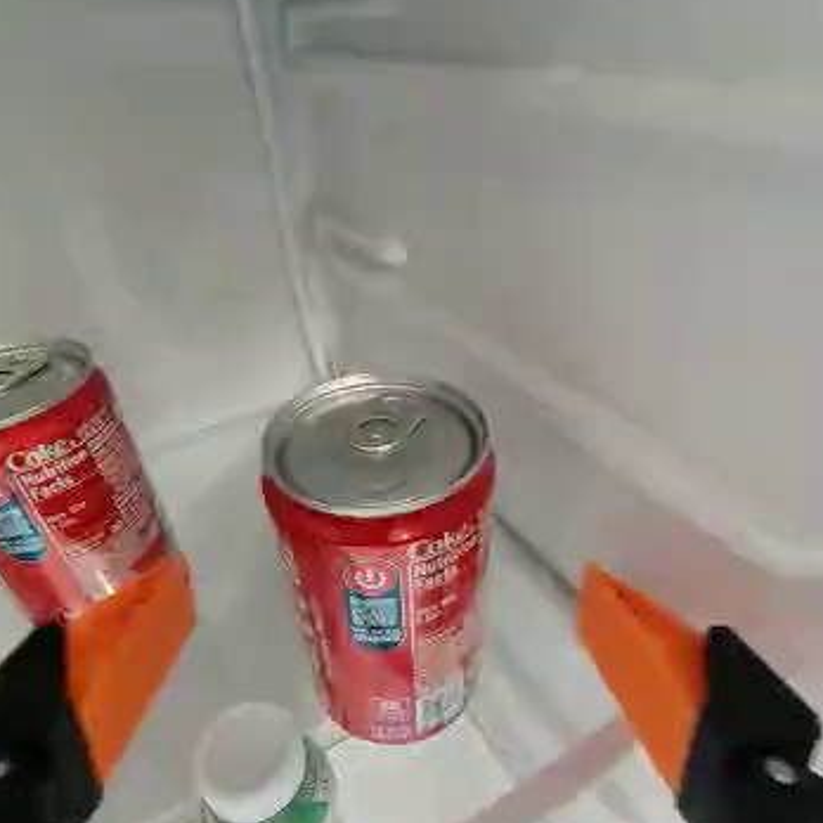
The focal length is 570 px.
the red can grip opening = 4.8 centimeters.
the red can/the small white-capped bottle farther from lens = The small white-capped bottle.
